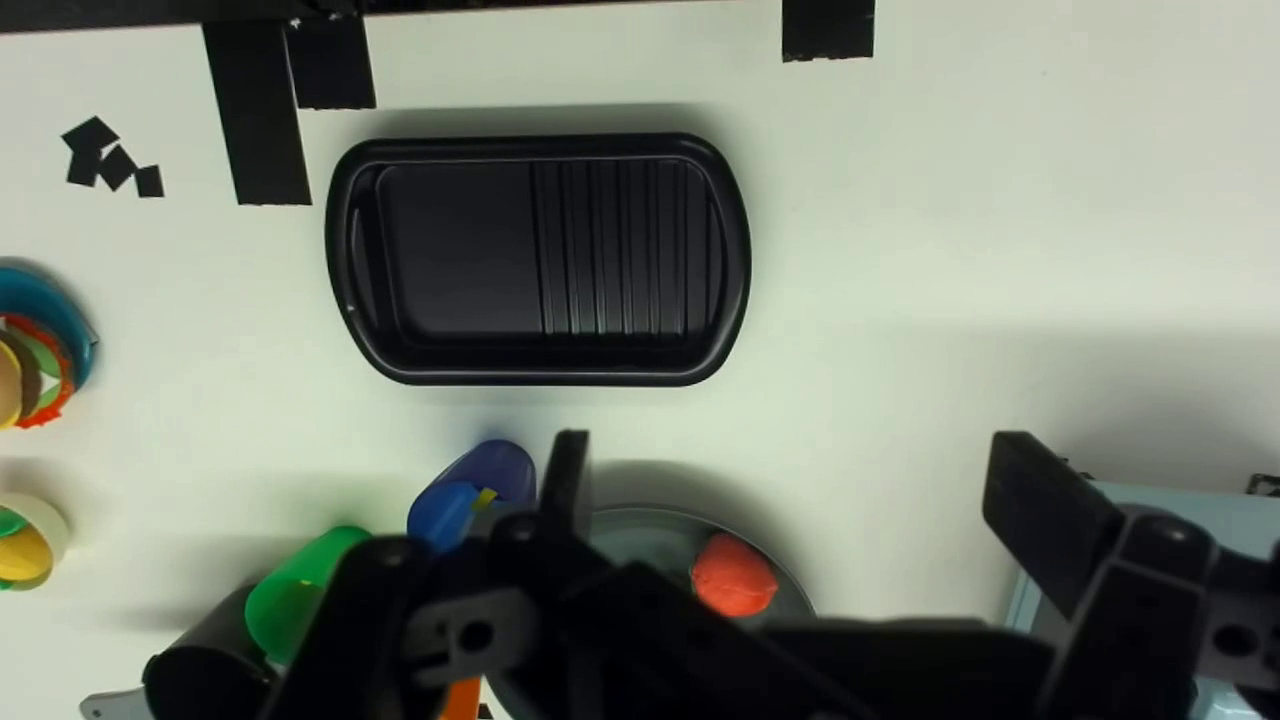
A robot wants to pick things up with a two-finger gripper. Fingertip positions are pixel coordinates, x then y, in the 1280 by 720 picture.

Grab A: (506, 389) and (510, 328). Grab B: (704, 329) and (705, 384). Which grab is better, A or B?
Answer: A

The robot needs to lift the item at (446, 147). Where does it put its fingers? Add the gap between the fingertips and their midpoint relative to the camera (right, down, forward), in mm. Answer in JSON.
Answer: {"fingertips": [[546, 332], [550, 387]], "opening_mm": 39, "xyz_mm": [-63, -1, 487]}

